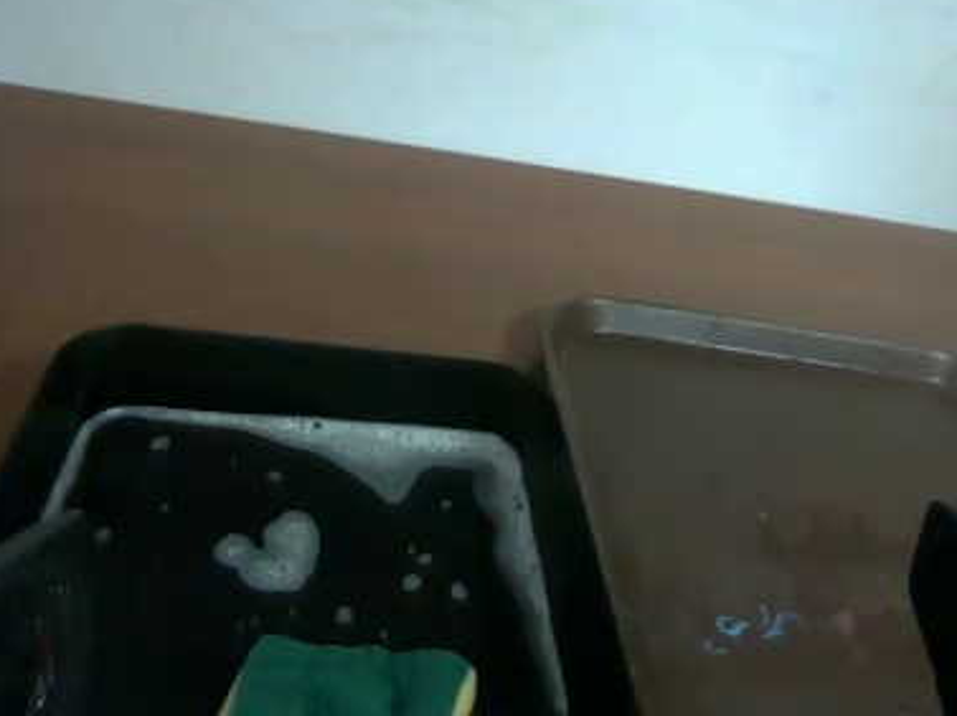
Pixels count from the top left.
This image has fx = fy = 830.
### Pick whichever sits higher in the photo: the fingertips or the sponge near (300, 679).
The fingertips

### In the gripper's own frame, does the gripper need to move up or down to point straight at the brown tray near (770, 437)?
Down

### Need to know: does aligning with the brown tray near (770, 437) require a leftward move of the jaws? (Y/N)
N

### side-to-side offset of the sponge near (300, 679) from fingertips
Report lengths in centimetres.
Left by 5.8 centimetres

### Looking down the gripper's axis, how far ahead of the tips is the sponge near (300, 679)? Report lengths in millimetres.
79 millimetres

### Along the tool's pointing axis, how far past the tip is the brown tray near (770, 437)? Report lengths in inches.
10.5 inches

